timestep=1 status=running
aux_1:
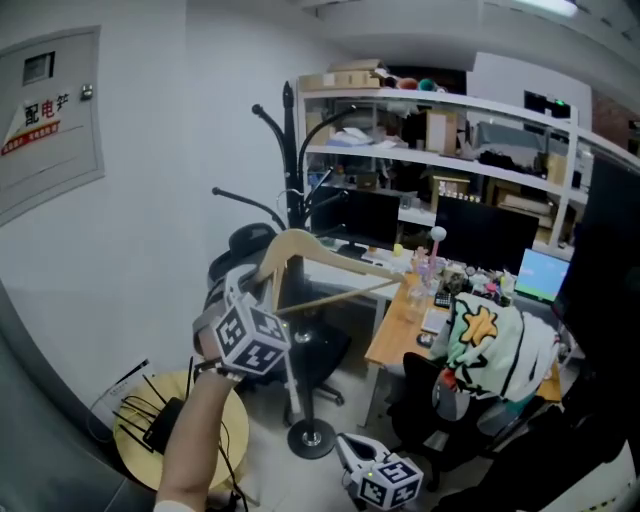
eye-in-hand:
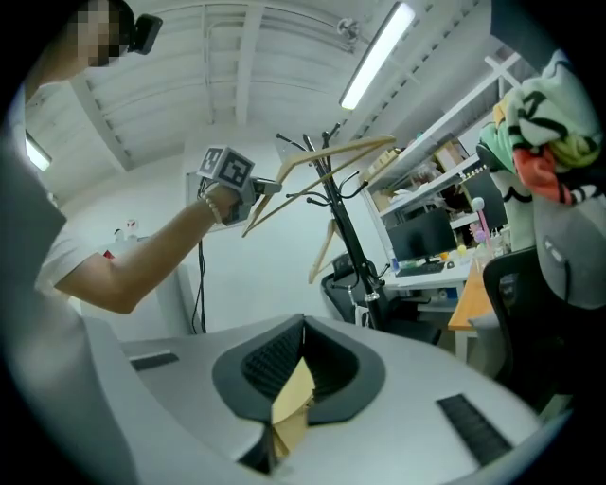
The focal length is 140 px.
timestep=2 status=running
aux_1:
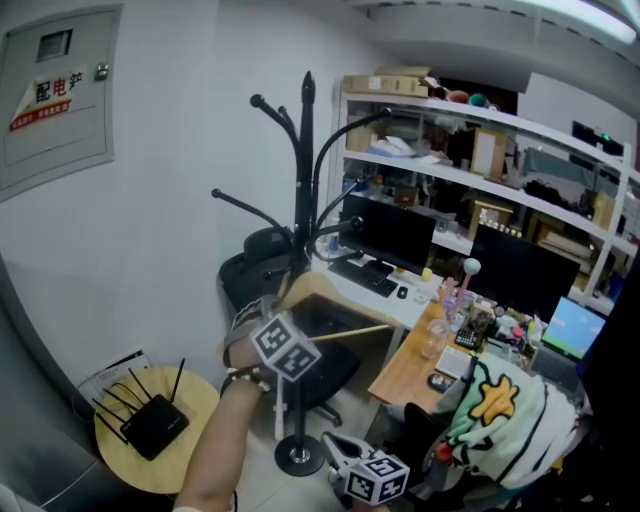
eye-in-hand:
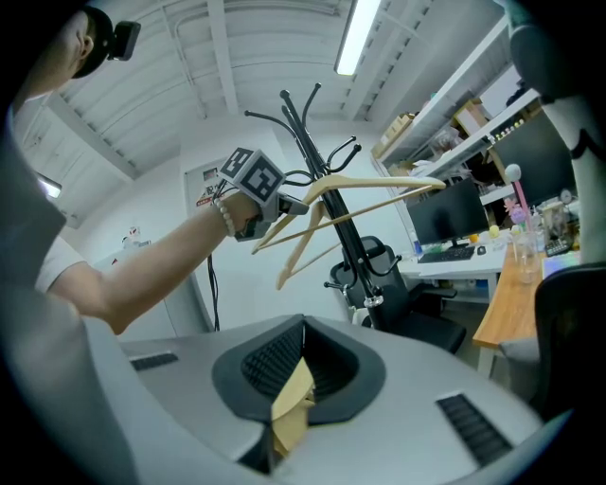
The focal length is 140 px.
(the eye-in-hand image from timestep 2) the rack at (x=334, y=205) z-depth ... 0.40 m
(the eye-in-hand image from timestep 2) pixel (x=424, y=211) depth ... 0.96 m
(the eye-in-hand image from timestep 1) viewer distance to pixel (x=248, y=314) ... 0.86 m
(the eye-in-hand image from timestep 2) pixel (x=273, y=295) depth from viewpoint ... 0.91 m
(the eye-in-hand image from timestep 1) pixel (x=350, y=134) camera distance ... 1.85 m
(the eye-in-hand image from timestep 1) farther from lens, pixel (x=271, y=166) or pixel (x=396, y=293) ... pixel (x=396, y=293)
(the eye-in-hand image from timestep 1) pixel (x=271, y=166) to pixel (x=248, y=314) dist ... 1.27 m
